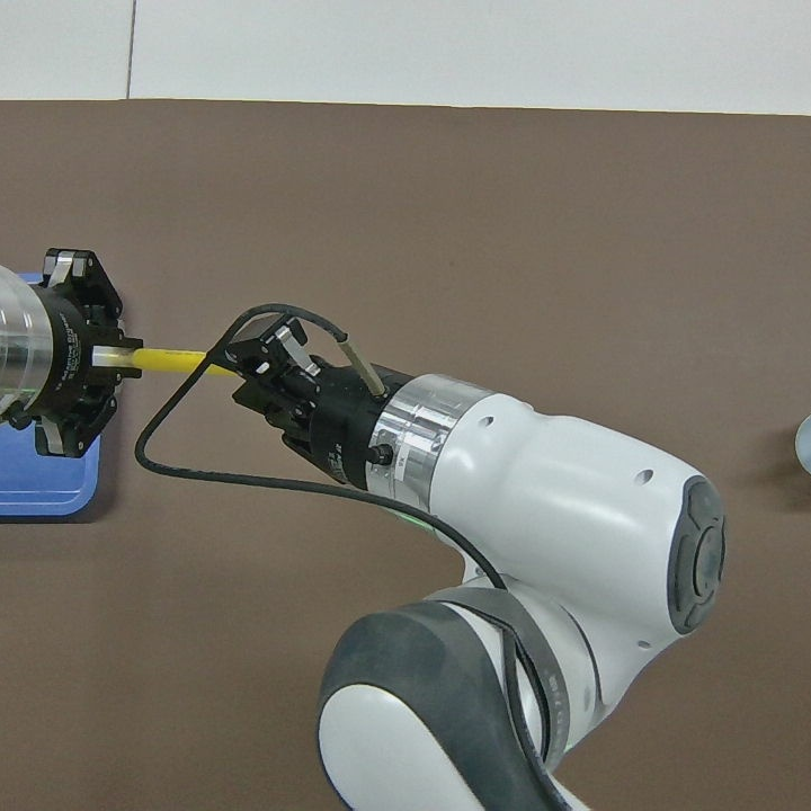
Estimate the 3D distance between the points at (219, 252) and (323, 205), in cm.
13.5
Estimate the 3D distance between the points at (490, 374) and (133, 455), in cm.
41.2
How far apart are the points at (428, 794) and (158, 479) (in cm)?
64.2
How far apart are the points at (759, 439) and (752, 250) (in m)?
0.225
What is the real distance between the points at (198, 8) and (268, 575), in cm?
69.1
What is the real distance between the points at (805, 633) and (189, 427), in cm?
72.6
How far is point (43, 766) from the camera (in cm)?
81.5
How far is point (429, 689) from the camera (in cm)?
31.2
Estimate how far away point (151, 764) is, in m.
0.820
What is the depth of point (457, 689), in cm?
31.1
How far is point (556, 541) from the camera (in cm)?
35.4
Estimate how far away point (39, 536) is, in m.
0.852
